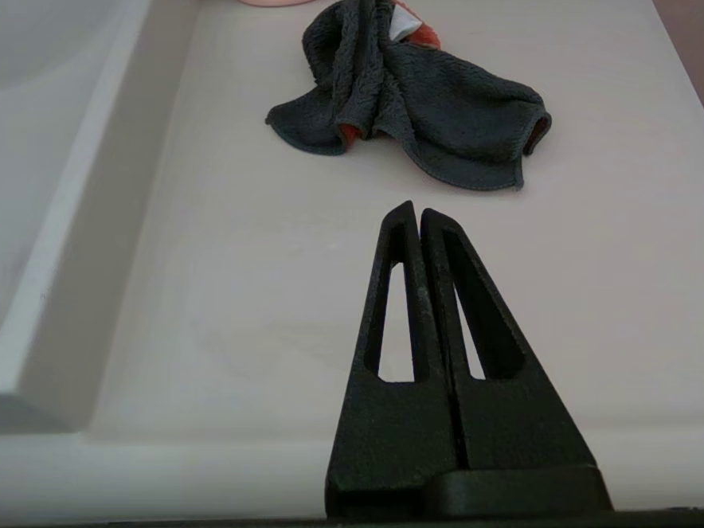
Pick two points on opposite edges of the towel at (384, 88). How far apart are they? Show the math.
Physical span ≈ 16.4 cm
Edge pixels: (304, 51), (526, 154)
Span in the image = √((526 − 304)² + (154 − 51)²) = 245 px
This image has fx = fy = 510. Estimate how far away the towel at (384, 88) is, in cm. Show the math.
Distance from the camera = focal length × physical span / span in the image = 510 × 16.4 / 245 = 34.1 cm
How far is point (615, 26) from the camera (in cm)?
40.0
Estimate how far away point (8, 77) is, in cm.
42.2
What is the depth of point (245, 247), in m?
0.304
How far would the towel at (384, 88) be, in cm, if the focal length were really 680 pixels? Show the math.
Distance from the camera = focal length × physical span / span in the image = 680 × 16.4 / 245 = 45.5 cm
